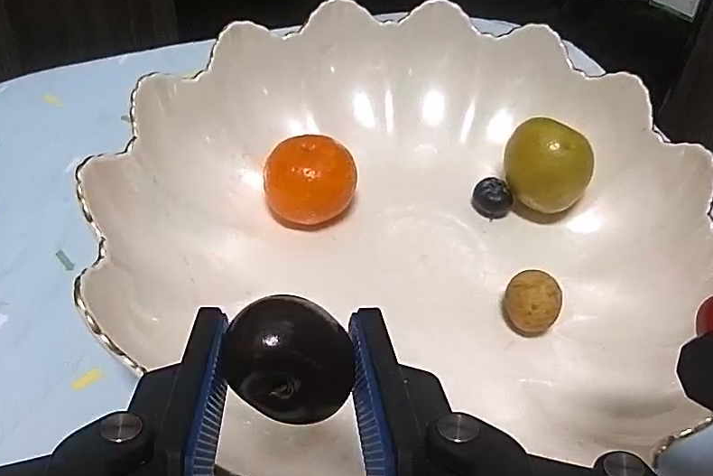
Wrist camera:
> Printing this photo line by line beginning at the top, would the dark plum start printing later than the orange mandarin at x=309, y=181?
A. yes B. no
A. yes
> For the slowest grab of the blueberry, should the gripper parked at the right or left edge of the picture be used?
A. left B. right
A. left
> Sweeping your eyes across the image from right to left, which do you reach first, the orange mandarin at x=309, y=181 or the small tan fruit at x=533, y=303?
A. the small tan fruit B. the orange mandarin
A. the small tan fruit
> If the robot finishes with the dark plum and moves on to the small tan fruit at x=533, y=303, is its sideways motion in the image to the right or left?
A. right B. left
A. right
> If the image were mirrored left to right before planning, on which side, left or right, would the blueberry appear?
A. right B. left
B. left
> Viewing this photo the right way up, on which side of the dark plum does the green fruit at x=548, y=166 appear: right or left?
A. right B. left
A. right
